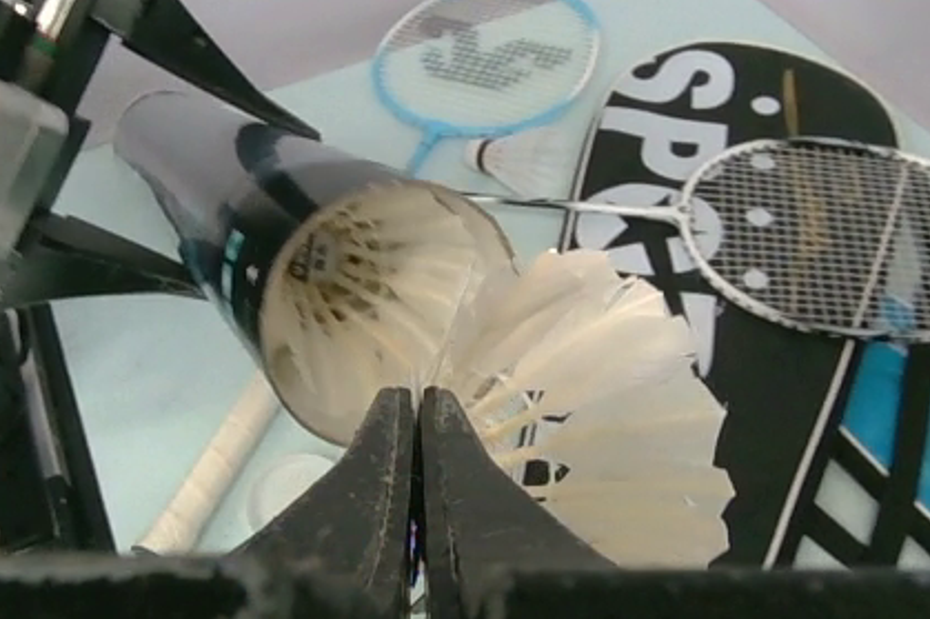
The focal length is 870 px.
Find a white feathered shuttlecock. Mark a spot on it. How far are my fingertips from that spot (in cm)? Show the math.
Where the fingertips would meet: pixel (417, 407), depth ≈ 14.9 cm
White feathered shuttlecock: pixel (367, 287), depth ≈ 22.6 cm
Ahead = object depth - fingertip depth = 22.6 - 14.9 = 7.7 cm
Right of the fingertips ≈ -1.4 cm
Down from the fingertips ≈ -2.3 cm
Total distance = sqrt(ahead^2 + right^2 + down^2) = sqrt(7.7^2 + (-1.4)^2 + (-2.3)^2) = 8.2 cm
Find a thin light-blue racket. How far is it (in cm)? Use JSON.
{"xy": [491, 58], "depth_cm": 79.3}
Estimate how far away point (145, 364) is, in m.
0.60
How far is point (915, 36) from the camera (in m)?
0.70
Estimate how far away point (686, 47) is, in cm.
76.1
